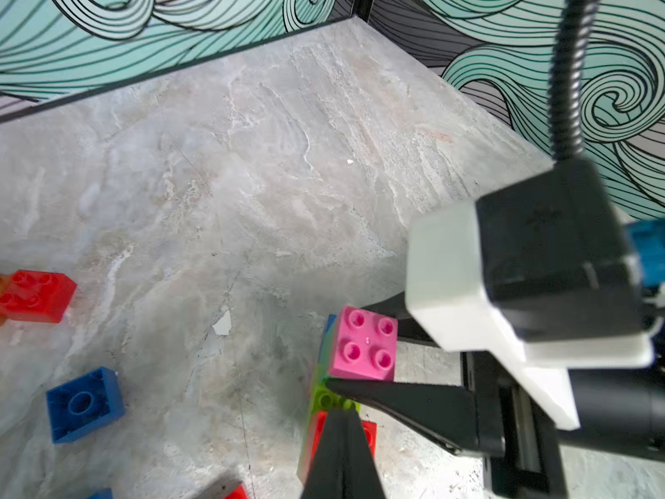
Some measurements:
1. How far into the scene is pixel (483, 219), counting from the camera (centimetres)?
7.4cm
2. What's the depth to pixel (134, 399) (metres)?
0.213m
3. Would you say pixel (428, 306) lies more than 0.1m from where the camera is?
no
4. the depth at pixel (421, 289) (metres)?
0.073m
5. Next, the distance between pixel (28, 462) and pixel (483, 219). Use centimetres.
29.6cm
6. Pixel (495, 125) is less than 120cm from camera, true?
yes
